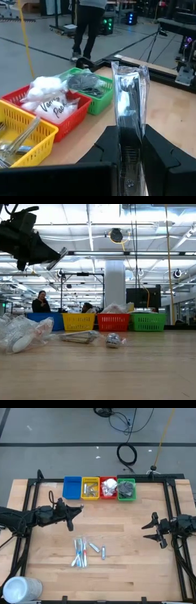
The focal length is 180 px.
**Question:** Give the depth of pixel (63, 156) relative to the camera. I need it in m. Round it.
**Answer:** Approx. 0.3 m.

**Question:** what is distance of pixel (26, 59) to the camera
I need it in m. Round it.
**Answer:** Approx. 2.9 m.

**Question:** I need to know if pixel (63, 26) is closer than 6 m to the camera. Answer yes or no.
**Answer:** Yes.

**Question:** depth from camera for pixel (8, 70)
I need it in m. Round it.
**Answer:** Approx. 2.6 m.

